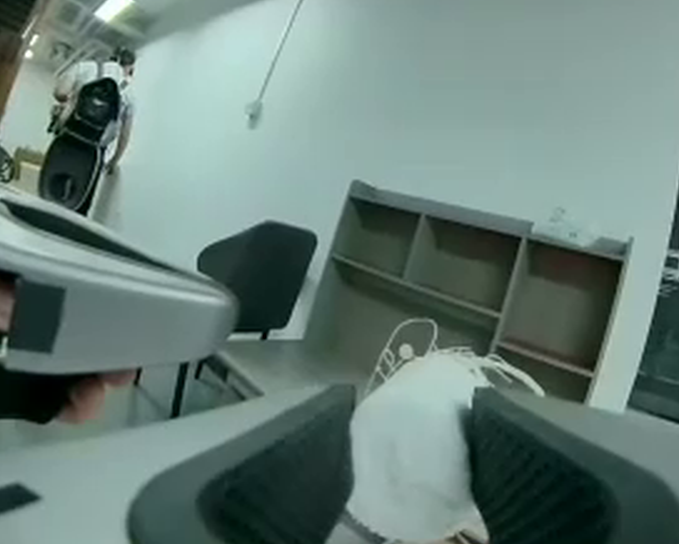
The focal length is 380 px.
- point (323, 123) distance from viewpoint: 62.3 inches.
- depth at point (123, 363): 4.3 inches.
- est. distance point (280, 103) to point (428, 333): 54.1 inches.
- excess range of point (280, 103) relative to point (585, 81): 38.0 inches.
